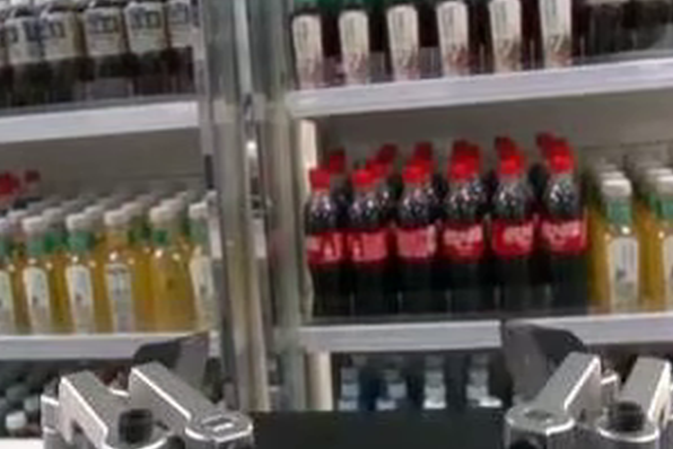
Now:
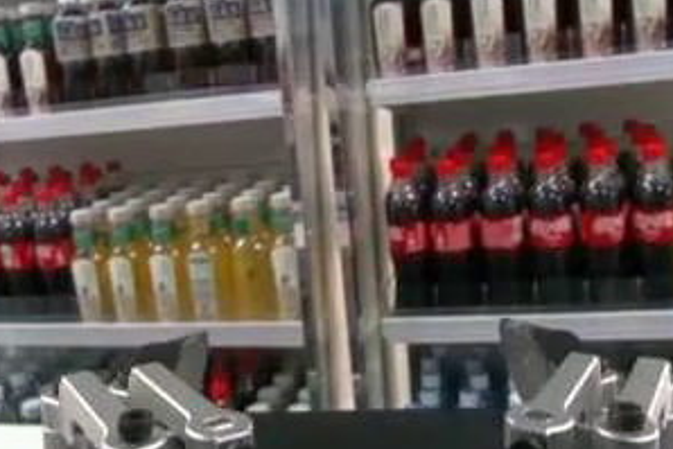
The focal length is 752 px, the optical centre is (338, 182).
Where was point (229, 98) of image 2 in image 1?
[147, 108]
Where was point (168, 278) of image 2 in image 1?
[84, 289]
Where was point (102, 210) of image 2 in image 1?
[18, 221]
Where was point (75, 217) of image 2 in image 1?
out of view
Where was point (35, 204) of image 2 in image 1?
out of view
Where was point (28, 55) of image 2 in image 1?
out of view
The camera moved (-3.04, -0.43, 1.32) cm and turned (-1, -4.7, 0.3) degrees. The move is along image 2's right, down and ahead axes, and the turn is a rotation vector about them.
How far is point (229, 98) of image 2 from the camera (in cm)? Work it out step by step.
Same point in image 1: (147, 108)
Lens distortion: small
With the camera's turn undone = (147, 108) rotated by (1, 4.7, -0.3) degrees = (211, 97)
Shift in x = 211 − 229 = -18 px
Pixels from centre = 211 − 338 = -127 px
Depth = (focal length × move right − pixels from centre × move ahead) / shift = (752 × (-3.04) − (-127) × 1.32) / (-18) = (-2286.08 − (-167.64)) / (-18) = -2118.44 / (-18) = 117.7 cm
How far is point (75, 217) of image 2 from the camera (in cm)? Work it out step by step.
Same point in image 1: out of view, so can't triangulate
Depth by eye ≈ 126.0 cm
